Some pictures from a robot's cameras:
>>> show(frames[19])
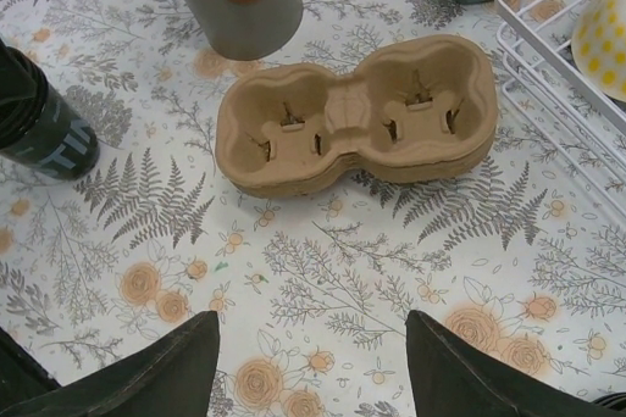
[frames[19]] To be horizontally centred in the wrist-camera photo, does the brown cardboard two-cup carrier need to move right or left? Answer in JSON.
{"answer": "left"}

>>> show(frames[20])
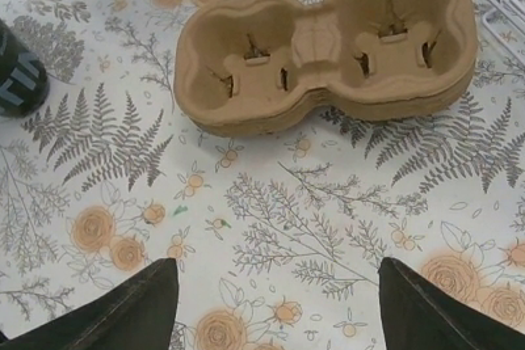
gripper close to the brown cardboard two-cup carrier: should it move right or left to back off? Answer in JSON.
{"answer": "left"}

